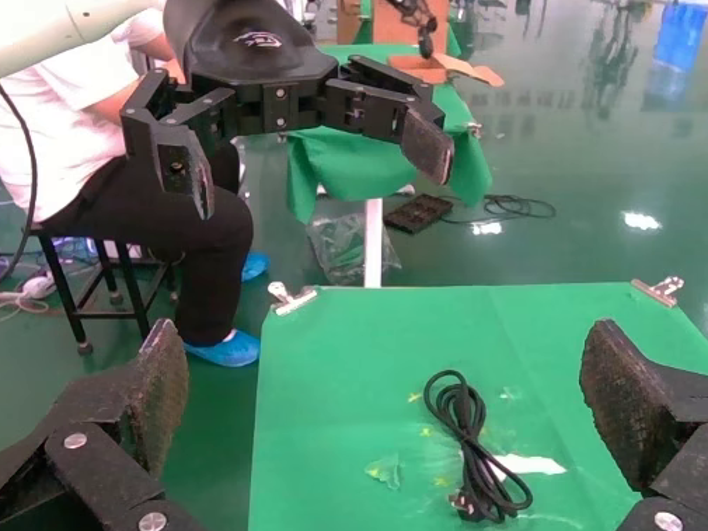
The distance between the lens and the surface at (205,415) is 166.9 centimeters.
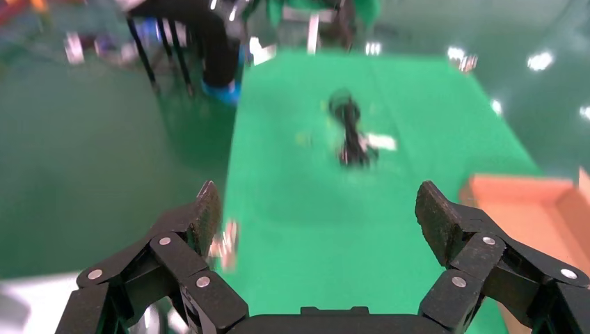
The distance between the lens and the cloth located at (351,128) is 65.7 centimeters.
